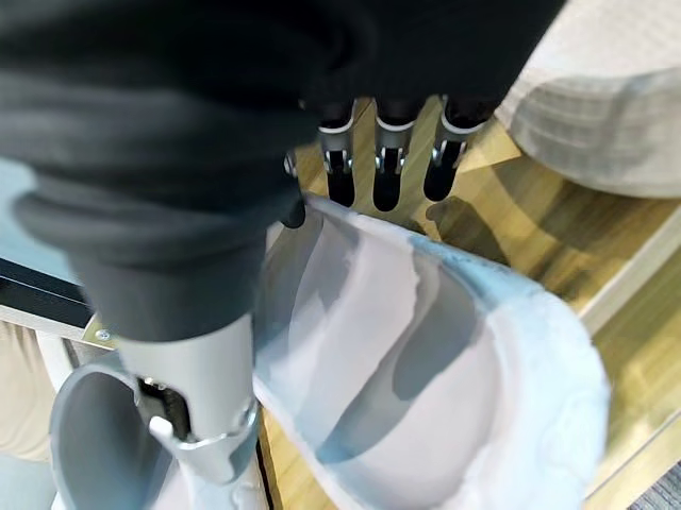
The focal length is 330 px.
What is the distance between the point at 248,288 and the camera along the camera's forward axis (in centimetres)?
6.4

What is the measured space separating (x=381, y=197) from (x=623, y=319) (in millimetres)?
199

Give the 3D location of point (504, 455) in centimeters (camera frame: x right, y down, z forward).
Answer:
(4.4, 4.5, 8.2)

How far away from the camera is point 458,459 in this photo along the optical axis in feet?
0.367

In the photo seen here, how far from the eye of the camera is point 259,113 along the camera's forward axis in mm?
49

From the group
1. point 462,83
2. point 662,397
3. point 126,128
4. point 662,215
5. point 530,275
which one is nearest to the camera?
point 126,128

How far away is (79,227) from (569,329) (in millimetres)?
128

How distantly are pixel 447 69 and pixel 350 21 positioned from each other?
2.5cm

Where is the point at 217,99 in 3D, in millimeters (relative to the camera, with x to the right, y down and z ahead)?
(-14, -23, 45)

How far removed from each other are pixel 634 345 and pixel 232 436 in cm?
26.5

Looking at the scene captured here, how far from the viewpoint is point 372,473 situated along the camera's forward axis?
0.121m

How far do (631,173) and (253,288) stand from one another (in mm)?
152

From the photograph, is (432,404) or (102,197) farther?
(432,404)

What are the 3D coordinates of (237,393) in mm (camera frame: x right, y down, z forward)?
(-19, 27, 73)

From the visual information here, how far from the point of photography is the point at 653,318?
21.3 centimetres

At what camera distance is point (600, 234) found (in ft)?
0.430

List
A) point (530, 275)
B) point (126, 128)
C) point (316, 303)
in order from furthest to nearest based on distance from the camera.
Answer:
point (316, 303)
point (530, 275)
point (126, 128)

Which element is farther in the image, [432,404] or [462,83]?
[432,404]

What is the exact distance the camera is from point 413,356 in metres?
0.142

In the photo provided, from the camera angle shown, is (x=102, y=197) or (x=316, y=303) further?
(x=316, y=303)

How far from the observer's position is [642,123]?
12.8 centimetres

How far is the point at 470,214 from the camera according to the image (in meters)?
0.178
